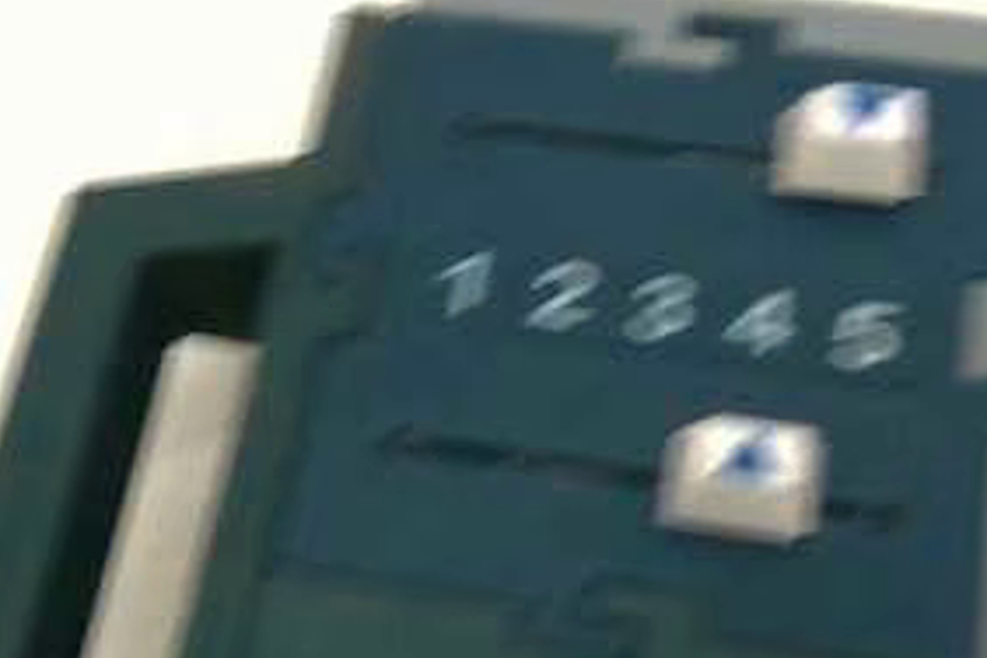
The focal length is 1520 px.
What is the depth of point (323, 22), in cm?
36.8
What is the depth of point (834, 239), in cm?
22.9
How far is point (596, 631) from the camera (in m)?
0.211
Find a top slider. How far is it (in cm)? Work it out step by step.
Location: (855, 145)
Opposite edges: (771, 143), (929, 143)
Span in pixels = 929 - 771 = 158 px
Physical span ≈ 2.3 cm
Distance from the camera = focal length * physical span / span in pixels = 1520 * 2.3 / 158 = 22.1 cm
